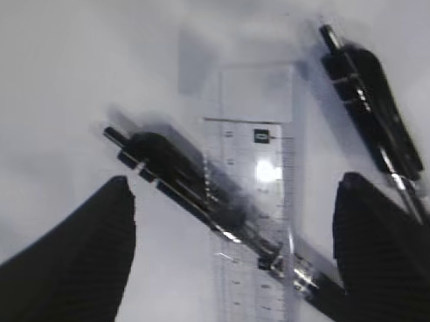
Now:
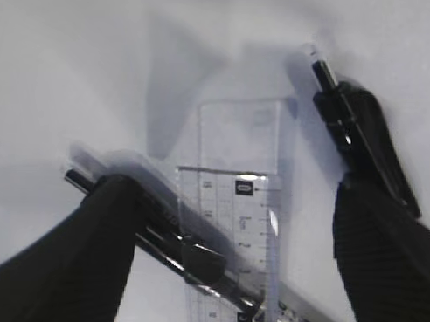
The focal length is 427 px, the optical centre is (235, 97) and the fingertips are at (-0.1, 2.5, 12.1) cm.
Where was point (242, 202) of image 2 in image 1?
[260, 149]
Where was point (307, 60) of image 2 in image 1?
[314, 25]
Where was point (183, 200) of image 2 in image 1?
[208, 149]
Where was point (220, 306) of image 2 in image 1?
[242, 252]
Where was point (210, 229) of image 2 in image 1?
[232, 177]
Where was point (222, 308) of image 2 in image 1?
[243, 254]
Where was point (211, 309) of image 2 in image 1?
[233, 255]
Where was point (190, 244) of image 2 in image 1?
[214, 195]
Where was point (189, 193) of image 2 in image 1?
[213, 142]
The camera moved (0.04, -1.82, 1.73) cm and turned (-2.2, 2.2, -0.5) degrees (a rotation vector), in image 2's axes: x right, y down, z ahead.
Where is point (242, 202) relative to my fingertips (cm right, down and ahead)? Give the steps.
Same point in image 1: (260, 149)
Lens distortion: small
Without the rotation = (260, 149) rotated by (2.2, -2.2, 0.5) degrees = (243, 133)
Disparity in y = 133 - 202 = -69 px
Pixels from centre = 133 - 97 = 36 px
Depth = (focal length * move down - pixels from centre * move ahead) / disparity = (427 * (-1.82) - 36 * 1.73) / (-69) = (-777.14 - 62.28) / (-69) = -839.42 / (-69) = 12.2 cm
Right of the camera = (x - centre x) * depth / focal length = (242 - 235) * 12.2 / 427 = 0.2 cm
Down from the camera = (y - centre y) * depth / focal length = (202 - 97) * 12.2 / 427 = 3.0 cm
Offset = (right, down, depth) - fingertips = (0.2, 3.0, 12.2) - (-0.1, 2.5, 12.1) = (0.3, 0.5, 0.1) cm
Between the fingers? yes
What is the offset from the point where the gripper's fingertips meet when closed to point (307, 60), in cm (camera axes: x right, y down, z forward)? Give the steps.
Same point in image 1: (314, 25)
Lens distortion: small
Without the rotation = (314, 25) rotated by (2.2, -2.2, 0.5) degrees = (298, 9)
Disparity in y = 9 - 60 = -51 px
Pixels from centre = 9 - 97 = -88 px
Depth = (focal length * move down - pixels from centre * move ahead) / disparity = (427 * (-1.82) - (-88) * 1.73) / (-51) = (-777.14 - (-152.24)) / (-51) = -624.9 / (-51) = 12.3 cm
Right of the camera = (x - centre x) * depth / focal length = (307 - 235) * 12.3 / 427 = 2.1 cm
Down from the camera = (y - centre y) * depth / focal length = (60 - 97) * 12.3 / 427 = -1.1 cm
Offset = (right, down, depth) - fingertips = (2.1, -1.1, 12.3) - (-0.1, 2.5, 12.1) = (2.2, -3.6, 0.2) cm
Between the fingers? no
